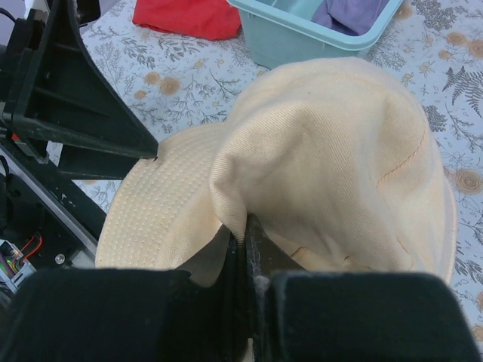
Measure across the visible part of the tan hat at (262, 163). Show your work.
Physical span ≈ 17.7 cm
Edges: (155, 159), (442, 171)
Span in the image = √((442 - 155)² + (171 - 159)²) = 287 px
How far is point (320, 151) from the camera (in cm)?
12.6
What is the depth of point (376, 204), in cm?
13.3
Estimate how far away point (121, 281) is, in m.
0.034
